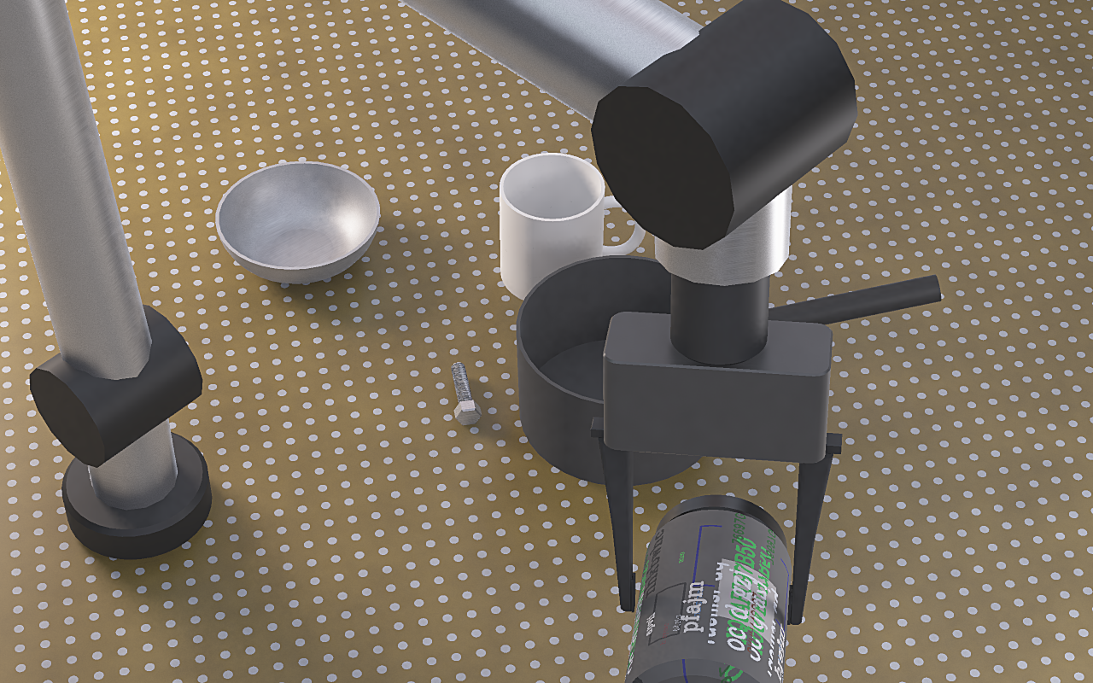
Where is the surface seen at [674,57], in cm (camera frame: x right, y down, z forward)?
(5.8, -13.0, 97.8)

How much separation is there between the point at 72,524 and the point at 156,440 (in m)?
0.108

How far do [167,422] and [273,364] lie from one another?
0.627ft

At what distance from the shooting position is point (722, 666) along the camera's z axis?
1.102 m

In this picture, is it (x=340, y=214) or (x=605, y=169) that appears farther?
(x=340, y=214)

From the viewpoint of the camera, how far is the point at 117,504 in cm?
162.6

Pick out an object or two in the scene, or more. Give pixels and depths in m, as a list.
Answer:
- bolt (464,395): 1.743 m
- jar (712,597): 1.143 m

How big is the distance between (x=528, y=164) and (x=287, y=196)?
0.231m

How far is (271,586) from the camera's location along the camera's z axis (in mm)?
1620

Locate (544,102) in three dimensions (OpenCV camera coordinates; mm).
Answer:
(-2, -228, 2042)

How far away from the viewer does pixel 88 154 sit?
4.678 ft

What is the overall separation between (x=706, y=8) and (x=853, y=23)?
0.147m

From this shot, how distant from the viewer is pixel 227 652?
1.576 m

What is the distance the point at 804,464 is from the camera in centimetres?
109.8

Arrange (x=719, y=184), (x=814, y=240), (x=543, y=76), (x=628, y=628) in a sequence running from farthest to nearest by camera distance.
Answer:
(x=814, y=240)
(x=628, y=628)
(x=543, y=76)
(x=719, y=184)

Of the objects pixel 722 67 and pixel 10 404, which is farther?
pixel 10 404

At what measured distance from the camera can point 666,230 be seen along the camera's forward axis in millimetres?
1002

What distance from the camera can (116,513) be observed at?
1.625 m
